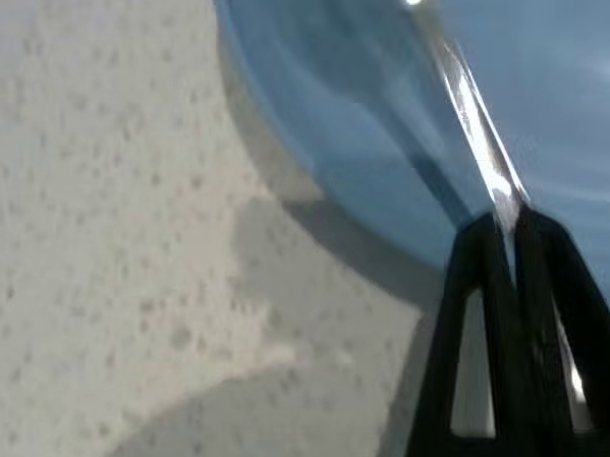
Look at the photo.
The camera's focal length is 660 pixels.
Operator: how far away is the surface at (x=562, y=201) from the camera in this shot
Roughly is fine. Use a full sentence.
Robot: In this image, the depth of the surface at (x=562, y=201) is roughly 15 cm.
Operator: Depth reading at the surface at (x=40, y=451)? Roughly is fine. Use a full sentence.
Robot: The distance from the camera to the surface at (x=40, y=451) is 17 cm.
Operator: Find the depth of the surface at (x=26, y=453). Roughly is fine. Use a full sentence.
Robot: From the viewpoint of this photo, the surface at (x=26, y=453) is 17 cm away.
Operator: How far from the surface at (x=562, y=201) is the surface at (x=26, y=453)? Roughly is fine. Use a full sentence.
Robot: The distance of the surface at (x=26, y=453) from the surface at (x=562, y=201) is about 14 cm.
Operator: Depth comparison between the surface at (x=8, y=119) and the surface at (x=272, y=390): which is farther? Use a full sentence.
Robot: For the surface at (x=8, y=119) versus the surface at (x=272, y=390), the deeper object is the surface at (x=8, y=119).
